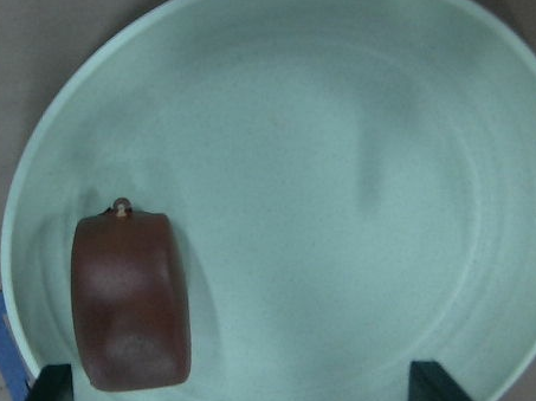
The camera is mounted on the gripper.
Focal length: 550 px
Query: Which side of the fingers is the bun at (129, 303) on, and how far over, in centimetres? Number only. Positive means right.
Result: -3.3
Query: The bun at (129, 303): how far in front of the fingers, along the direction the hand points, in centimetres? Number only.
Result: 1.1
